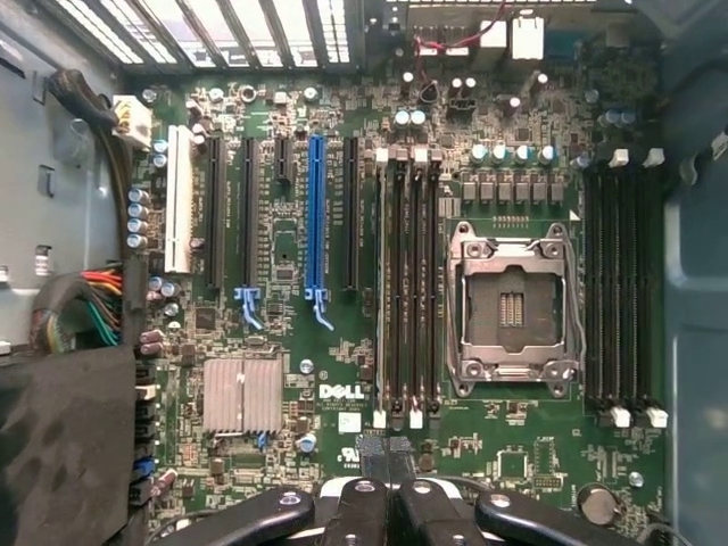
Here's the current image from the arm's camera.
| pixel [54, 250] depth value | 8.7 inches. |
| the open socket at [507, 302] depth value | 10.5 inches. |
| 3D dist the slot bank at [412, 284] to the heatsink at [241, 395] | 4.7 inches. |
| the heatsink at [241, 395] camera range | 10.3 inches. |
| estimated depth of the slot bank at [412, 284] | 10.5 inches. |
| pixel [363, 299] observed depth | 10.6 inches. |
| distance from camera to pixel [513, 341] | 10.4 inches. |
